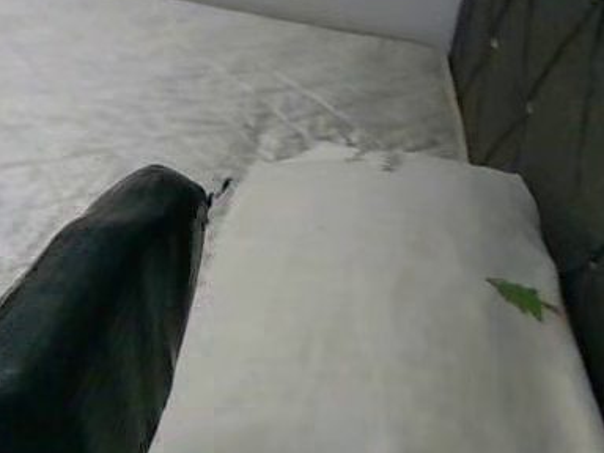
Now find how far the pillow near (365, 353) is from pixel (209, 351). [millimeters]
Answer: 111 millimeters.
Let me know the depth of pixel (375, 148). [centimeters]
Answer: 96.6 centimeters.
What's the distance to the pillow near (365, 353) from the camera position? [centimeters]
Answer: 40.3 centimeters.
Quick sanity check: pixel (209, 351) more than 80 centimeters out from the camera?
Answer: Nope.
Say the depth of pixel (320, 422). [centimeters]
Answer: 36.7 centimeters.
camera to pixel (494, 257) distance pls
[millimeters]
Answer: 497 millimeters.
